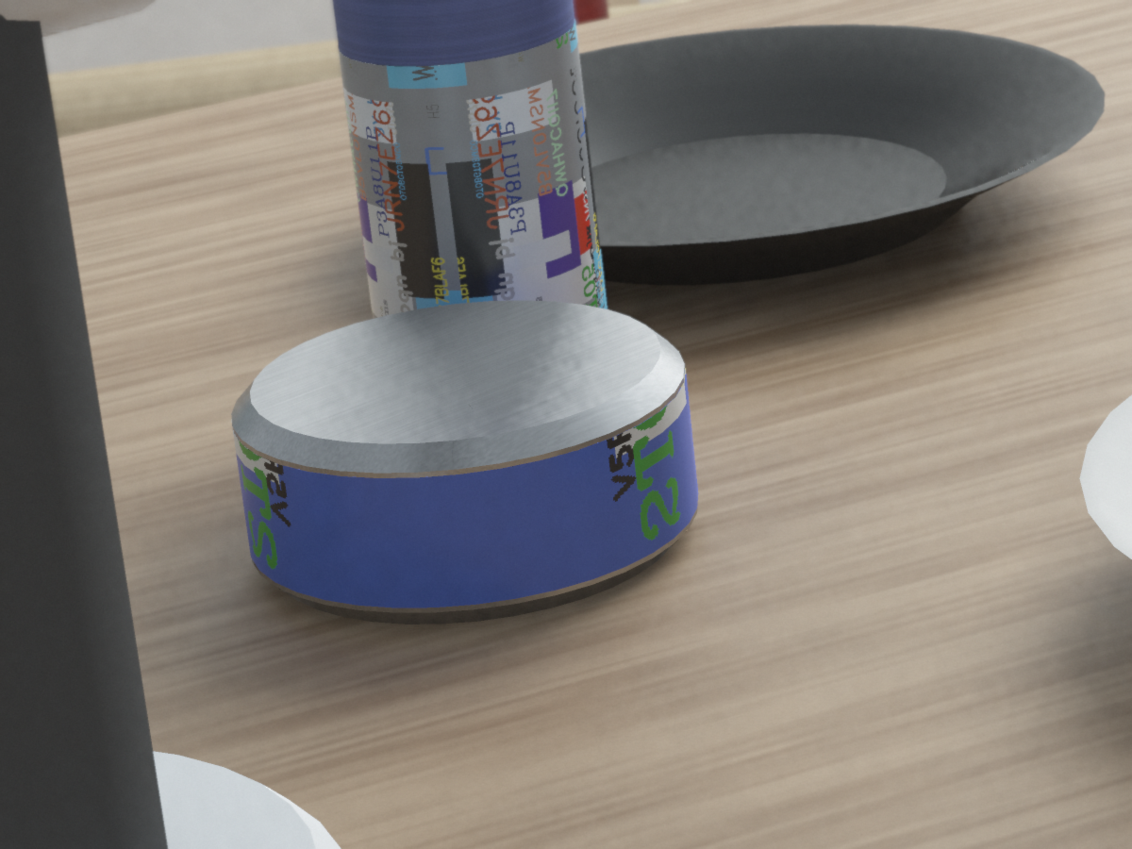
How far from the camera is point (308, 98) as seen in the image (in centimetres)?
109.7

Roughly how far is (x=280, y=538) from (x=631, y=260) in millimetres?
170

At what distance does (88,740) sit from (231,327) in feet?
1.234

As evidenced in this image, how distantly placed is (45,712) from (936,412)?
316 mm

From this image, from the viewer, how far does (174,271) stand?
38.07 inches

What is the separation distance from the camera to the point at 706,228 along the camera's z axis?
0.941 meters

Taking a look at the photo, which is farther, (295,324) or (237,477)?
(295,324)

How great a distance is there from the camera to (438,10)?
2.652 ft

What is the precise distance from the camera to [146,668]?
74.6cm

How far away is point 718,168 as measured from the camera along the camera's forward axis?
3.228 ft

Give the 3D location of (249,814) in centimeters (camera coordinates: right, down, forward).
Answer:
(-4.6, 5.6, 60.0)

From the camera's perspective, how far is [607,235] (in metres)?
0.944

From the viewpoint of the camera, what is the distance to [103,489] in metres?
0.555

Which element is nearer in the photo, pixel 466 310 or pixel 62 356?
pixel 62 356

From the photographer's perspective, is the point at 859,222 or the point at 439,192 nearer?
the point at 439,192

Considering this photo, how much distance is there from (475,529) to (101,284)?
248 millimetres

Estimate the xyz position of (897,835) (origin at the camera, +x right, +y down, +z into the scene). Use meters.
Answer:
(0.052, 0.064, 0.650)
